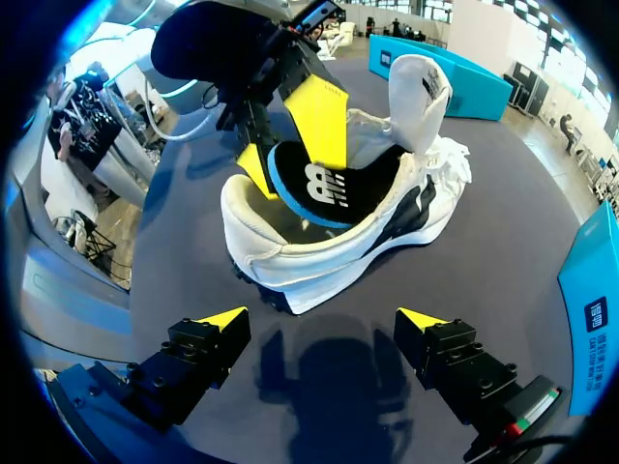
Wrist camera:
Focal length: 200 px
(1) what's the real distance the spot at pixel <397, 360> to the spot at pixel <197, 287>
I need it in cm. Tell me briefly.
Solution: I'd say 22.2 cm.
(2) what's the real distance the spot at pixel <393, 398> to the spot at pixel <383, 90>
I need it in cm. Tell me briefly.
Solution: I'd say 59.5 cm.
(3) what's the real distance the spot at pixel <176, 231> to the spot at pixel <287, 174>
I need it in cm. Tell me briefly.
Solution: I'd say 24.1 cm.
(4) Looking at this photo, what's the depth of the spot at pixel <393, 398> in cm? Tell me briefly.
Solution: 13.4 cm from the camera.
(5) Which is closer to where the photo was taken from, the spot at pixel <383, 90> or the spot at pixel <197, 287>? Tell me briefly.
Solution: The spot at pixel <197, 287> is closest.
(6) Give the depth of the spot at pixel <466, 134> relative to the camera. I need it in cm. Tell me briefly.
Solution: I'd say 31.1 cm.
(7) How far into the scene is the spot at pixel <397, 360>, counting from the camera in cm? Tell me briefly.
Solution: It's roughly 15.2 cm from the lens.
